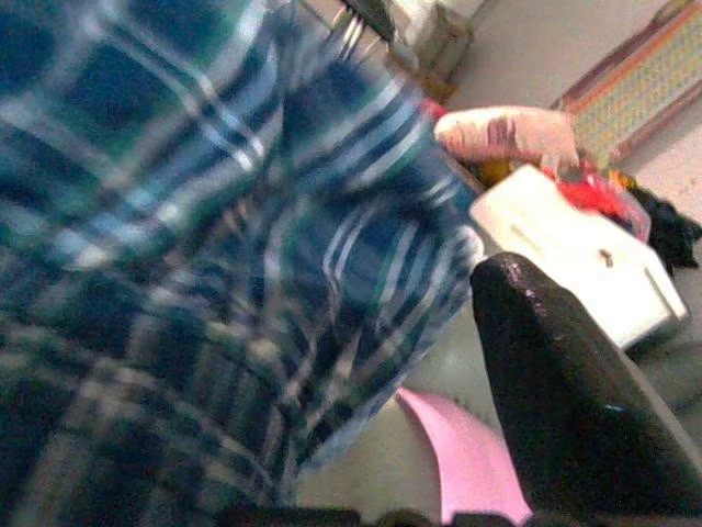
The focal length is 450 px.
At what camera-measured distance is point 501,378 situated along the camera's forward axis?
82 millimetres

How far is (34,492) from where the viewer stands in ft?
0.203

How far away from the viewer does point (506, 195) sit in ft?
3.467

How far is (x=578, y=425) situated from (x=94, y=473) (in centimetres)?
6.9

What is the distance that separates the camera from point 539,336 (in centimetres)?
7.4

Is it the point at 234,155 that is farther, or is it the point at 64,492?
the point at 234,155

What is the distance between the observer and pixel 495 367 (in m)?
0.087

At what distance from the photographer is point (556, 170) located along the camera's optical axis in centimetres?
121.2

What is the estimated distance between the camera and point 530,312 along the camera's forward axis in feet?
0.250

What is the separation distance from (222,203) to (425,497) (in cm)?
66.2

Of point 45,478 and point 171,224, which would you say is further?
point 171,224

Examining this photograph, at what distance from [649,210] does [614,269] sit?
0.629 metres

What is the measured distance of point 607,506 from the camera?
62 millimetres

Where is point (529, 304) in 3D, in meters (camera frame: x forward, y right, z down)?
(0.077, 0.030, 0.008)

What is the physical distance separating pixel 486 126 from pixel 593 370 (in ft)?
4.240

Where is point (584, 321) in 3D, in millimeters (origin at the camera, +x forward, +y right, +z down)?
(73, 38, 10)

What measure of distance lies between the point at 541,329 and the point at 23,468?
78 mm

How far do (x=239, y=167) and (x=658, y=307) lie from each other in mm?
1171

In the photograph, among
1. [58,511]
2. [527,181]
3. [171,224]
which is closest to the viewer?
[58,511]

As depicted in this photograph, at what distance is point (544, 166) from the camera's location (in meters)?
1.218

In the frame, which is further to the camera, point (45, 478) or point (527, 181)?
point (527, 181)

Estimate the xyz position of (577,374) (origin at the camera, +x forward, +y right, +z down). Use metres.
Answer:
(0.066, 0.033, 0.017)

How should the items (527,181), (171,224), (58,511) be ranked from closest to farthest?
1. (58,511)
2. (171,224)
3. (527,181)
